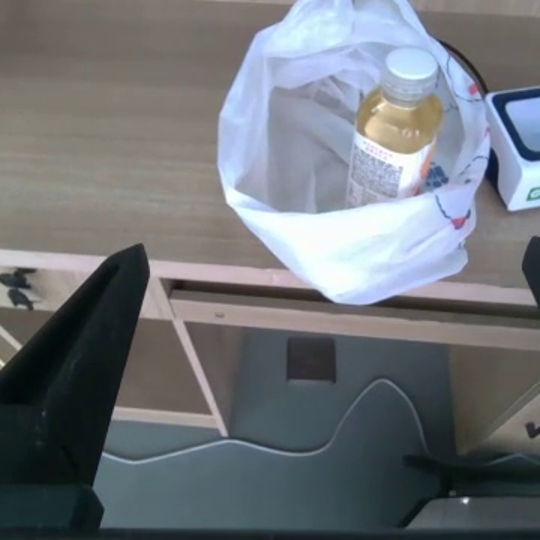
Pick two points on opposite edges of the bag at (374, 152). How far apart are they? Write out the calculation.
Physical span ≈ 23.2 cm
Opposite edges: (218, 152), (488, 152)
Span in pixels = 488 - 218 = 270 px
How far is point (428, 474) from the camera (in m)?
0.970
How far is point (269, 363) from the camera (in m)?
1.104
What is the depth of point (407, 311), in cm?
51.9
